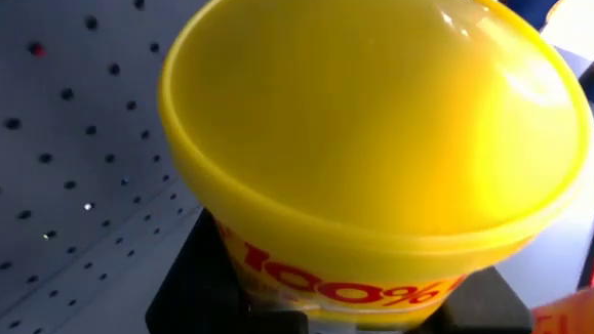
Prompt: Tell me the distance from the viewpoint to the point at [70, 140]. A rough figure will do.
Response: 19 cm

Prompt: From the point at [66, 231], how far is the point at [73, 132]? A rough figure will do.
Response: 7 cm

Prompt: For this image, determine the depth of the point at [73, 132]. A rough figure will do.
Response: 19 cm

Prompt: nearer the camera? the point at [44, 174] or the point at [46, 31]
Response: the point at [46, 31]

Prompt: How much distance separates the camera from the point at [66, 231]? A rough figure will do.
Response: 22 cm

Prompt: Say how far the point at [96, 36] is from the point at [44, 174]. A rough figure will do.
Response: 9 cm

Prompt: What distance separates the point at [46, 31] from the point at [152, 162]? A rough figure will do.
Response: 11 cm

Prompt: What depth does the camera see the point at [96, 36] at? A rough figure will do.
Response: 17 cm

